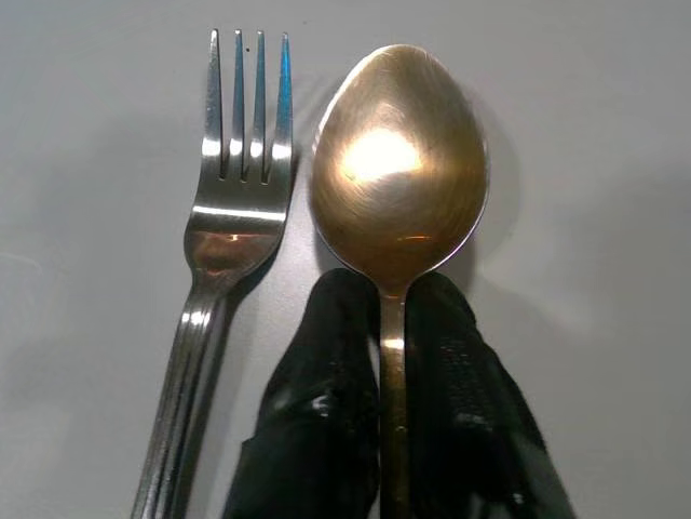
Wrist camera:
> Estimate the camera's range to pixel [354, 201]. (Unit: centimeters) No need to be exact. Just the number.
11
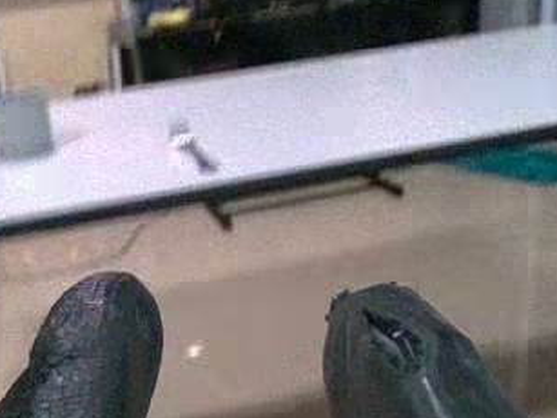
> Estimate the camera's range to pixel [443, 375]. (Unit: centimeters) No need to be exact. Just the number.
7
